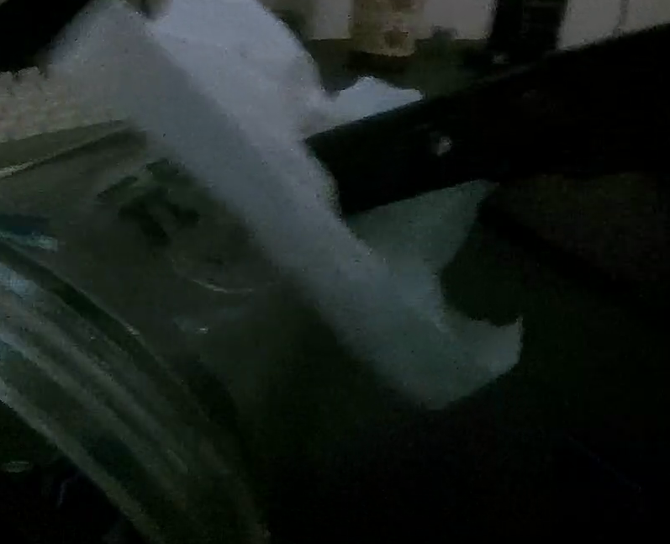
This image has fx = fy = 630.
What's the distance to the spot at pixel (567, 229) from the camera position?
0.313 meters.
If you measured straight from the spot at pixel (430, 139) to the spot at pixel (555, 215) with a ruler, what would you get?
0.220 meters.
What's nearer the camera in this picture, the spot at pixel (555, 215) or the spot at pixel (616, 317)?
The spot at pixel (616, 317).
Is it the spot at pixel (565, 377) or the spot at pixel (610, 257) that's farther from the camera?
The spot at pixel (610, 257).
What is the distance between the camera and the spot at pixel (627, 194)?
0.374 meters.
